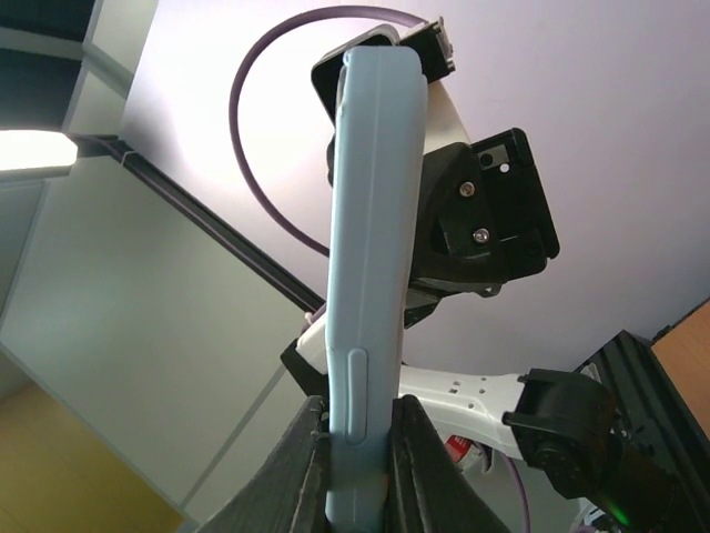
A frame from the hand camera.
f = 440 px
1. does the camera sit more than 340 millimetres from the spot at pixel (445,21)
Yes.
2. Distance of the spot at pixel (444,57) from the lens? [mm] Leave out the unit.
195
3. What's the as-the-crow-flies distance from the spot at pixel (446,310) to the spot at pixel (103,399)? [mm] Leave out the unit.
1104
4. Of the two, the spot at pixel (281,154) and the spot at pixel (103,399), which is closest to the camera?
spot at pixel (281,154)
